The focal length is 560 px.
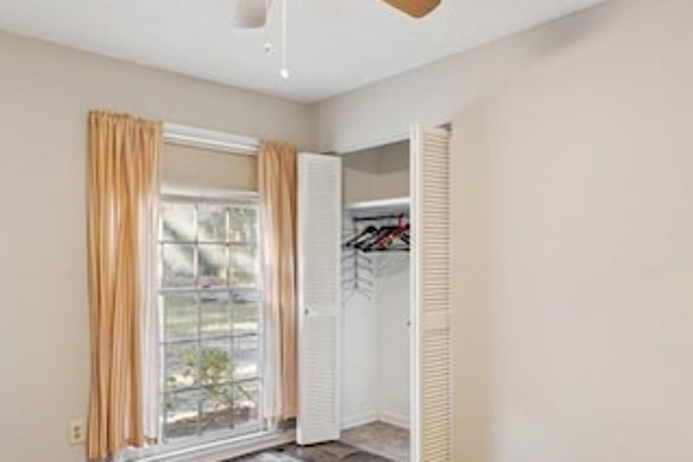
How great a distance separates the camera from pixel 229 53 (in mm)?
3308

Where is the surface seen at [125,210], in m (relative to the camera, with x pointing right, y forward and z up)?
(-1.30, 3.32, 0.11)

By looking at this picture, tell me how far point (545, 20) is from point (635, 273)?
4.39 ft

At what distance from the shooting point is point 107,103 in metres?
3.35

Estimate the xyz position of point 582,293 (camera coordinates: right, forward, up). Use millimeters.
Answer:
(1143, 2702, -308)

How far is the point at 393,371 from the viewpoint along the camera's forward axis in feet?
15.0

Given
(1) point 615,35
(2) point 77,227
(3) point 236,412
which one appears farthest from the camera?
(3) point 236,412

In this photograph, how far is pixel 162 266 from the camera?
3628 mm

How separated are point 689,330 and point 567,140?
1038 millimetres

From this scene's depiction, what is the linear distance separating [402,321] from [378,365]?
484mm

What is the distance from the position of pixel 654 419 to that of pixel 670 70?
4.97ft

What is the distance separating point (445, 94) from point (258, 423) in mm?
2572

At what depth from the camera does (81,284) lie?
10.5ft

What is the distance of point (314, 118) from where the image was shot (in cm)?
440

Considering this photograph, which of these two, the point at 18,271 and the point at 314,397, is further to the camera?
the point at 314,397

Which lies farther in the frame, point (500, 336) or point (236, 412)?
point (236, 412)

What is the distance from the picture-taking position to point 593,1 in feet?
8.76

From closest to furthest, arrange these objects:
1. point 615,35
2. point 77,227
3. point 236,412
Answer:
point 615,35 < point 77,227 < point 236,412

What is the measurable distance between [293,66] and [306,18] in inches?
27.2

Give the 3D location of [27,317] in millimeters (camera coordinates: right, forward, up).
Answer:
(-1709, 3006, -470)

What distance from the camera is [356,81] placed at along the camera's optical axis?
387 cm

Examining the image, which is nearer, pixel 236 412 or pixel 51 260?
pixel 51 260

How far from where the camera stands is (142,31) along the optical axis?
301 centimetres
